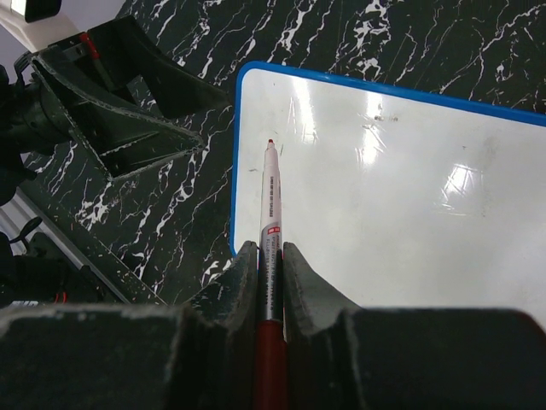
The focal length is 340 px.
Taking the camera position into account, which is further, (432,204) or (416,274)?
(416,274)

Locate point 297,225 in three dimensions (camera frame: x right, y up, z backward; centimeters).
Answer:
(1.9, -1.5, -30.8)

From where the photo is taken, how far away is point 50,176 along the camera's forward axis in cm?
59.2

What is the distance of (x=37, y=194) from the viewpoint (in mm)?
599

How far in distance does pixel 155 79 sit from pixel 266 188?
0.733 feet

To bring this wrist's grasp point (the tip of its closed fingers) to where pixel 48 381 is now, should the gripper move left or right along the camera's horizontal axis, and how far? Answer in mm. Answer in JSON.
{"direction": "left", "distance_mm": 19}

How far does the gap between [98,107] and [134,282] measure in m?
0.288

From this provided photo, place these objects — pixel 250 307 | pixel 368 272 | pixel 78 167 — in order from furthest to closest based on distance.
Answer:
pixel 78 167, pixel 368 272, pixel 250 307

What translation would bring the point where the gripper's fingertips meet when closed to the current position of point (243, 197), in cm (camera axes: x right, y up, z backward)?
(-3.1, 3.0, -18.6)

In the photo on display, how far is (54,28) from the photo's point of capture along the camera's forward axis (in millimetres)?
258

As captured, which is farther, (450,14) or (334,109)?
(450,14)

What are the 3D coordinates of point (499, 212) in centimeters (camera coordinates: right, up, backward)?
(14.1, -0.2, -20.9)

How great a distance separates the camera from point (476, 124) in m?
0.199

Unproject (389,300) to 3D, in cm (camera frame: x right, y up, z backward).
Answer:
(9.5, -7.6, -27.9)

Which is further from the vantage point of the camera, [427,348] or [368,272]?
[368,272]

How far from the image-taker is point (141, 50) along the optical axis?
1.020ft

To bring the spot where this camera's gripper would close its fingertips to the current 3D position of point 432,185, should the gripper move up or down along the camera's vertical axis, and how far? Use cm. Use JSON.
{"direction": "up", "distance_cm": 3.5}

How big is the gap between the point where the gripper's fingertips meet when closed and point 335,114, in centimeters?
14.1

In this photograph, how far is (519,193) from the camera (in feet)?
0.652

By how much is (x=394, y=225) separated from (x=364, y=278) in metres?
0.059

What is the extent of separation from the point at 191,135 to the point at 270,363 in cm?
19.9

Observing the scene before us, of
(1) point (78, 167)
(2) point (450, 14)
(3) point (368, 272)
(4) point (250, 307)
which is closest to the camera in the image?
(4) point (250, 307)

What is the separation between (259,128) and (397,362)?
0.277 metres

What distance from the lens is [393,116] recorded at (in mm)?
225

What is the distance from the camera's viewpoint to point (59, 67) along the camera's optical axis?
22.3 centimetres

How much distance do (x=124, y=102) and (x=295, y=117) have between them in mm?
131

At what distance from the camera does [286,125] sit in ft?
0.910
